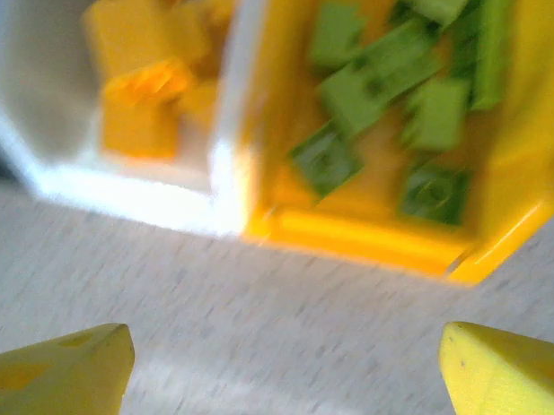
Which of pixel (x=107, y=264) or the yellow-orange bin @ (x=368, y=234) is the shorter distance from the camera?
yellow-orange bin @ (x=368, y=234)

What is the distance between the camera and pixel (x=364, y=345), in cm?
20.6

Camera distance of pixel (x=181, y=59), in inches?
6.5

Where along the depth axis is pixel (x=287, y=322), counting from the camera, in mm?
212

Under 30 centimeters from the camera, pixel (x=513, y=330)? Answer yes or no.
yes

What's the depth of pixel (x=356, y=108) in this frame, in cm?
17.4

